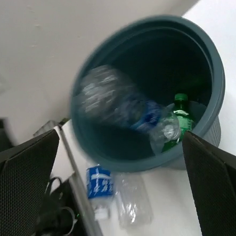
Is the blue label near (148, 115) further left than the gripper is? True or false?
False.
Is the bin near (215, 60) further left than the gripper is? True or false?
False.
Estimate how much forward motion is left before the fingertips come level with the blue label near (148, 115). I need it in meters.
I'd say 0.151 m.
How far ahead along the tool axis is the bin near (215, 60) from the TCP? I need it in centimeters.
I'd say 11.7 cm.
